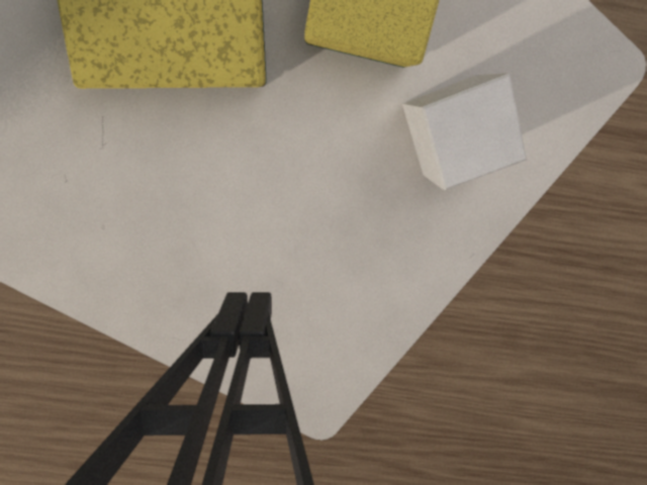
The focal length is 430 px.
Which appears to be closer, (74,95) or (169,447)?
(74,95)

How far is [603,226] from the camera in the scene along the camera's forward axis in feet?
0.944

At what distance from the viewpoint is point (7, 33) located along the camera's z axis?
232 millimetres

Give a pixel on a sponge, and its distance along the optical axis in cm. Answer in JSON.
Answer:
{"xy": [164, 43], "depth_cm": 21.5}

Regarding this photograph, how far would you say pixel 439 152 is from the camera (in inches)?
8.64

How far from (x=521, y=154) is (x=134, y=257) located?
9.44 inches

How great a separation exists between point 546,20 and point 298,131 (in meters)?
0.154

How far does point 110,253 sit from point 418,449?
10.96 inches

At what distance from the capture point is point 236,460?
343mm

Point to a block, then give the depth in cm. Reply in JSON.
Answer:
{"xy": [466, 129], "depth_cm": 21.6}

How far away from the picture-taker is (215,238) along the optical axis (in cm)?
27.8

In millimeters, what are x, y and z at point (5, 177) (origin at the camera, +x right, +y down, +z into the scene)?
(-192, -39, 258)

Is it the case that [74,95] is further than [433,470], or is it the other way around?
[433,470]

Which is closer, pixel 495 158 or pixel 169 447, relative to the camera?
pixel 495 158

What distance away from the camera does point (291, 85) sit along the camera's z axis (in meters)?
0.248

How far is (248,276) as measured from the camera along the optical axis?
0.945 ft

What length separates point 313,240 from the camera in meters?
0.281

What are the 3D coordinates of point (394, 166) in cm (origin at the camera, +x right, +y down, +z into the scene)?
(4.4, -4.8, 26.7)

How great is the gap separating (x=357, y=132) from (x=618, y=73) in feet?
0.519
